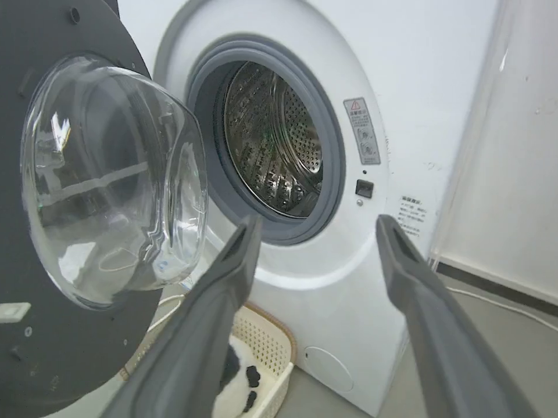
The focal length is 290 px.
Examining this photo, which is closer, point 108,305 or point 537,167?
point 108,305

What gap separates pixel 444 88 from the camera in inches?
9.43

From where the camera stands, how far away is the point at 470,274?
0.800 metres

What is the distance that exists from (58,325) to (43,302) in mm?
29

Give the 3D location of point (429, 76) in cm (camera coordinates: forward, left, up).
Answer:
(24.4, -13.8, 12.2)

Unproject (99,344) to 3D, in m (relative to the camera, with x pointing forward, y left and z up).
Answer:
(0.312, 0.186, -0.141)

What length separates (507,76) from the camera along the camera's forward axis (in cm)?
57.6

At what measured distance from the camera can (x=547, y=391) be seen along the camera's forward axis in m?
0.544

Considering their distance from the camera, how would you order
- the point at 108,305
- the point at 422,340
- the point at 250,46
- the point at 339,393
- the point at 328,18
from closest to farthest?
the point at 422,340 → the point at 328,18 → the point at 108,305 → the point at 250,46 → the point at 339,393

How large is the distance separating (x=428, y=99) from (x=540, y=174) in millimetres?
597

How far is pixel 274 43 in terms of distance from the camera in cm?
35.8

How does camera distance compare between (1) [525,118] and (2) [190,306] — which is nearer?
(2) [190,306]

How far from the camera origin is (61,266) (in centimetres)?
25.9

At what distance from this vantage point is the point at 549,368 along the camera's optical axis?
0.583 m

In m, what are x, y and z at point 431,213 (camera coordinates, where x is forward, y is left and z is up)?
(0.292, -0.165, -0.004)

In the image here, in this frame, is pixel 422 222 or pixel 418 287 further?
pixel 422 222

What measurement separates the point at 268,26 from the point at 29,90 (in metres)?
0.258

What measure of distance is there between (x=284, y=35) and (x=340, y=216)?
0.244 m

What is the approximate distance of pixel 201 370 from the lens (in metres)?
0.064

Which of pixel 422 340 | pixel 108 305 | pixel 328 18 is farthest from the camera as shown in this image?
pixel 108 305

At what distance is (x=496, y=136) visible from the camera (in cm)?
63.3

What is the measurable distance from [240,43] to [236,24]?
25 millimetres

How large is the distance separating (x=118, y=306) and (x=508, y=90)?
0.838 meters
